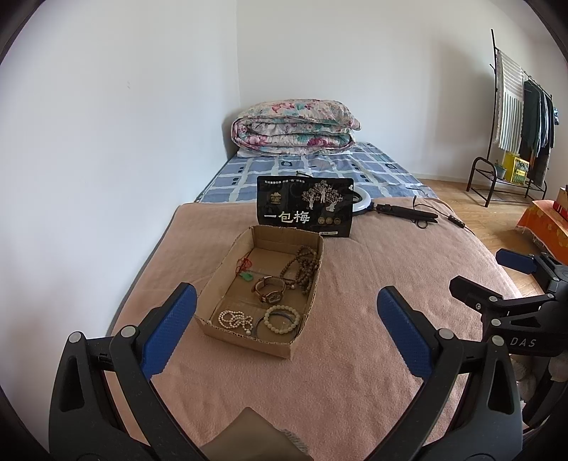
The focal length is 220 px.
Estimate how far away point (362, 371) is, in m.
0.26
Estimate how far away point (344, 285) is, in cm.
41.4
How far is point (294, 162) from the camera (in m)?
1.14
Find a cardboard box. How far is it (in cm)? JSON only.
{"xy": [269, 247], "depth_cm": 50.7}
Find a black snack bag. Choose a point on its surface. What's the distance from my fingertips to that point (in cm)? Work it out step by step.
Where the fingertips would meet: pixel (284, 280), depth ≈ 13.1 cm
Black snack bag: pixel (318, 205), depth ≈ 53.0 cm
Ahead = object depth - fingertip depth = 53.0 - 13.1 = 39.9 cm
Right of the fingertips ≈ 8.3 cm
Down from the fingertips ≈ -7.8 cm
Total distance = sqrt(ahead^2 + right^2 + down^2) = sqrt(39.9^2 + 8.3^2 + (-7.8)^2) = 41.5 cm
